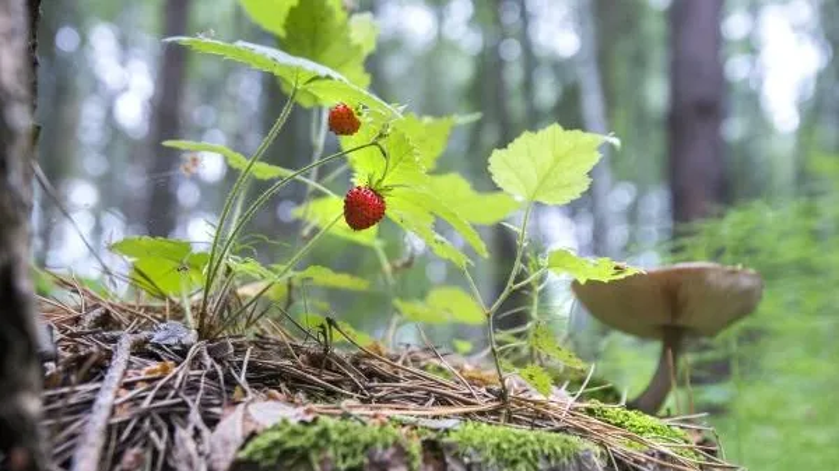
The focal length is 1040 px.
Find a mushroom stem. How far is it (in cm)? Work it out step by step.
Location: (662, 373)
Edge pixels: (645, 412), (678, 327)
Span in pixels = √((678 - 645)² + (412 - 327)²) = 91 px
Real span ≈ 4.2 cm
Distance from the camera = focal length · real span / span in pixels = 1040 · 4.2 / 91 = 48.0 cm
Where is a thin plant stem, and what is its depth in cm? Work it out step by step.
Location: (232, 199)
Edge pixels: (199, 330), (294, 87)
Span in pixels = √((294 - 199)² + (330 - 87)²) = 261 px
Real span ≈ 9.0 cm
Distance from the camera = focal length · real span / span in pixels = 1040 · 9.0 / 261 = 35.9 cm
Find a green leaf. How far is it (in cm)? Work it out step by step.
Location: (290, 70)
Edge pixels: (167, 39), (396, 112)
Span in pixels = √((396 - 167)² + (112 - 39)²) = 240 px
Real span ≈ 7.5 cm
Distance from the camera = focal length · real span / span in pixels = 1040 · 7.5 / 240 = 32.5 cm
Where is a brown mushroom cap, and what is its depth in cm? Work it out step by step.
Location: (674, 299)
Edge pixels: (583, 305), (761, 292)
Span in pixels = √((761 - 583)² + (305 - 292)²) = 178 px
Real span ≈ 7.7 cm
Distance from the camera = focal length · real span / span in pixels = 1040 · 7.7 / 178 = 45.0 cm
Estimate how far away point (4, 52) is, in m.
0.253
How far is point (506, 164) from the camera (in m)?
0.355
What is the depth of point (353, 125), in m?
0.343
